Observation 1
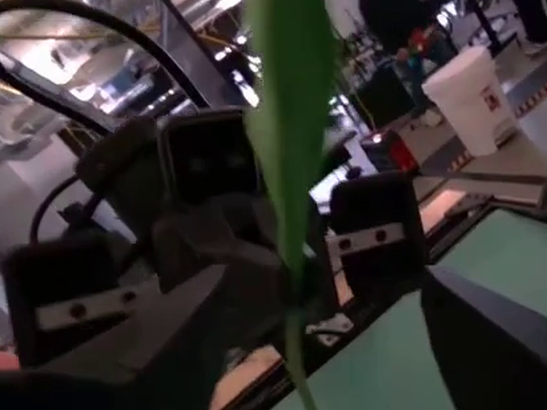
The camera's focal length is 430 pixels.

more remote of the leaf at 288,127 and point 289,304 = Point 289,304.
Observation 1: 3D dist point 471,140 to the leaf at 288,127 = 9.8 feet.
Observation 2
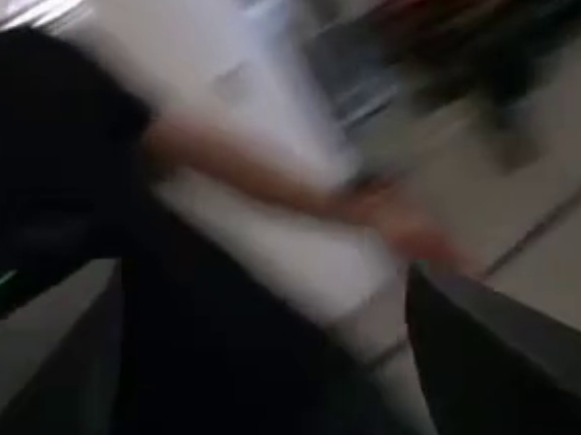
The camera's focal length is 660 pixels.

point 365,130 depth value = 12.7 feet.
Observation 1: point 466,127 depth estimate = 8.9 feet.
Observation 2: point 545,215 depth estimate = 9.5 feet.
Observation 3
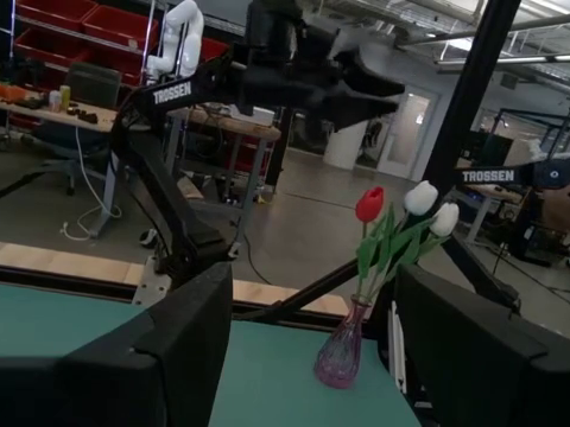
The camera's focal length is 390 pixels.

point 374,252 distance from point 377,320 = 0.8 feet.
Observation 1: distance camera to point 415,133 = 12.3 feet.
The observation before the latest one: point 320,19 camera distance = 12.3 feet.
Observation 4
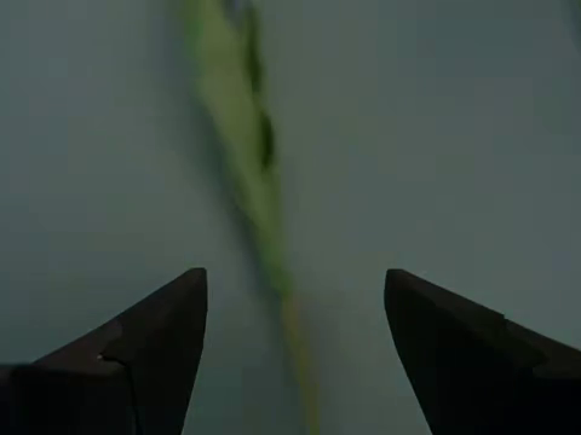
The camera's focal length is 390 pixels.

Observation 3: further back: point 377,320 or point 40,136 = Point 40,136.
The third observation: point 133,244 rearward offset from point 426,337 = 8.7 feet.
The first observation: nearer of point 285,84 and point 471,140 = Point 285,84.
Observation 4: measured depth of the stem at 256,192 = 0.4 feet.
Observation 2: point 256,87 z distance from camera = 8.9 feet.
